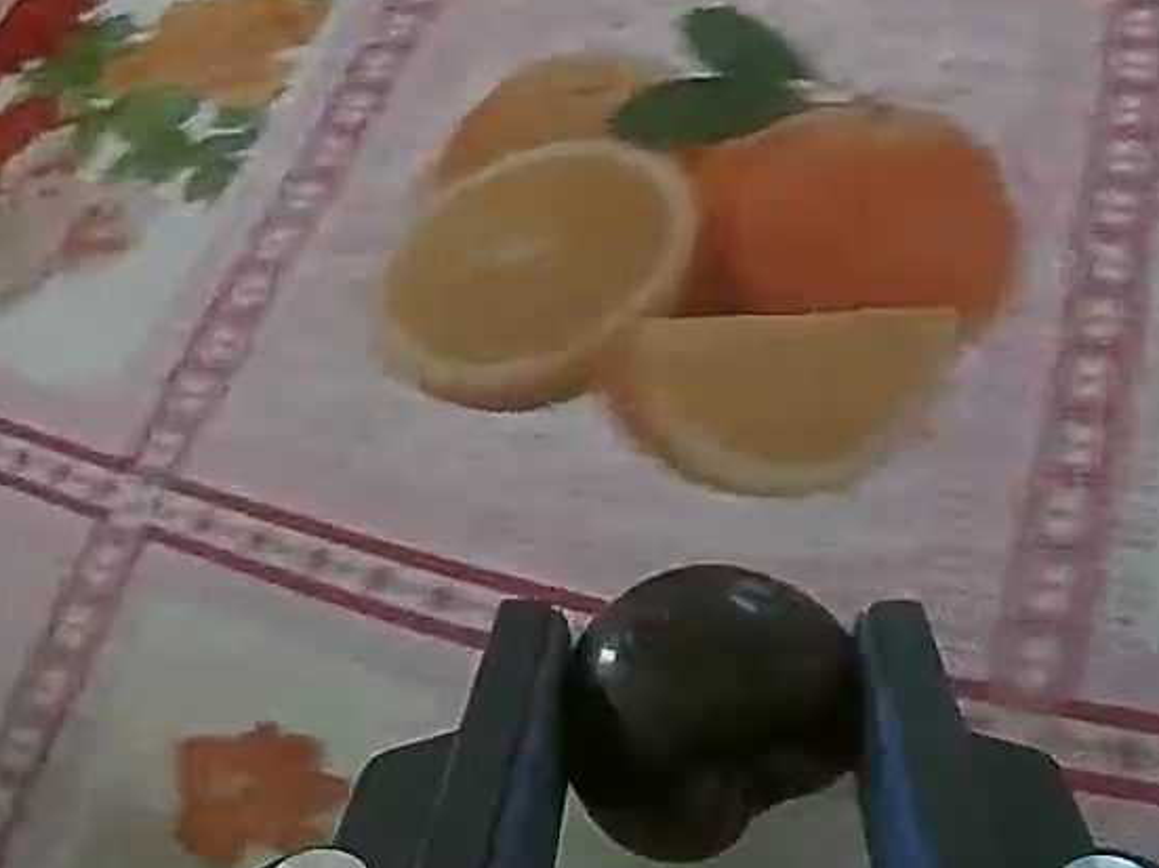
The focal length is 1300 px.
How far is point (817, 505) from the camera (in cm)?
15.4
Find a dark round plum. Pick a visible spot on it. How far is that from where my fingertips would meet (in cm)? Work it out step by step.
Where the fingertips would meet: pixel (703, 664), depth ≈ 12.9 cm
Dark round plum: pixel (707, 730), depth ≈ 10.8 cm
Ahead = object depth - fingertip depth = 10.8 - 12.9 = -2.1 cm
Right of the fingertips ≈ 0.0 cm
Down from the fingertips ≈ 0.0 cm
Distance = sqrt(ahead^2 + right^2 + down^2) = sqrt((-2.1)^2 + 0.0^2 + 0.0^2) = 2.1 cm
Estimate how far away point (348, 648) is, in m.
0.154
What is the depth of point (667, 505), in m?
0.158
